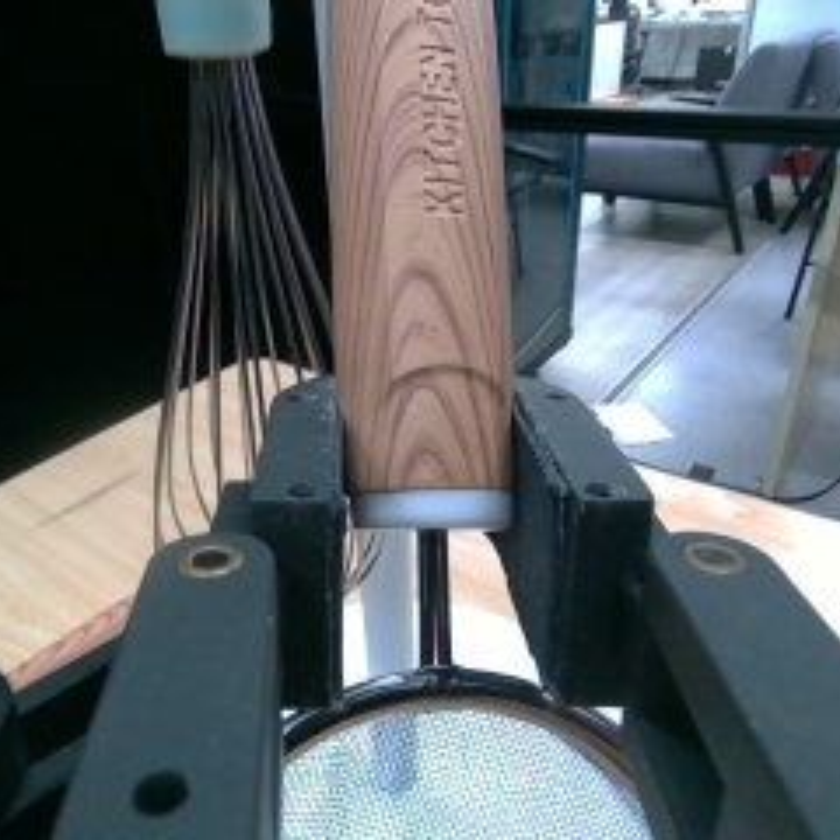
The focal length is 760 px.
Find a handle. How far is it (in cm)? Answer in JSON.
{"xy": [418, 229], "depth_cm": 9.5}
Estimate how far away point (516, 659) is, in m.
0.37
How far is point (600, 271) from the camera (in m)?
2.95
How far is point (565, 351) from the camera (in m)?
2.33
